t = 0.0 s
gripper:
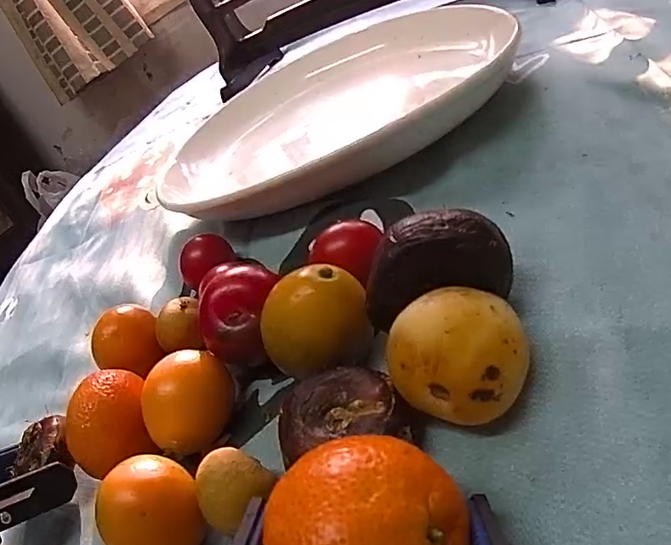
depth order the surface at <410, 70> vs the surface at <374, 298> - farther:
surface at <410, 70>
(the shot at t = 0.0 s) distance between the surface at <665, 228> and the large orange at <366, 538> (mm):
146
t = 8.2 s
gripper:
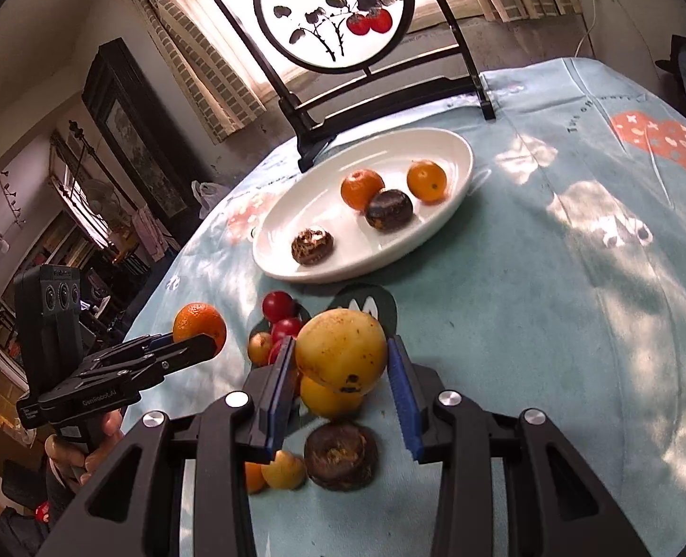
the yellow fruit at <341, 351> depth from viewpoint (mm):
108
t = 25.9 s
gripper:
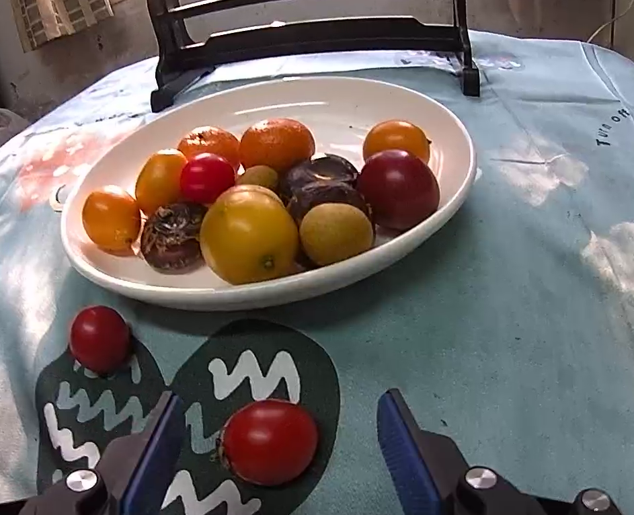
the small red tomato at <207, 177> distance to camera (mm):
213
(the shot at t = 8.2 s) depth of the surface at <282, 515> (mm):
133
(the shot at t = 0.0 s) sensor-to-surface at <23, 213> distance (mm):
1478
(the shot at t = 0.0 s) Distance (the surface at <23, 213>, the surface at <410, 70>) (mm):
1535
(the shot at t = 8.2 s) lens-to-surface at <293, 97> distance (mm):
495
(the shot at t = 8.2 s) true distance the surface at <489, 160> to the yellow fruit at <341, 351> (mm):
277
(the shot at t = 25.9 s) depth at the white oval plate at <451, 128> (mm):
245
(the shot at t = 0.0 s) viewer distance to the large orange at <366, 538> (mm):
87
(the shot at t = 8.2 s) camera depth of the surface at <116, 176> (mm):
1569
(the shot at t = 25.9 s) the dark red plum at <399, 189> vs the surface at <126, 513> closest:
surface at <126, 513>
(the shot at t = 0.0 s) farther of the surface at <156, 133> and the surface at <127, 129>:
surface at <127, 129>
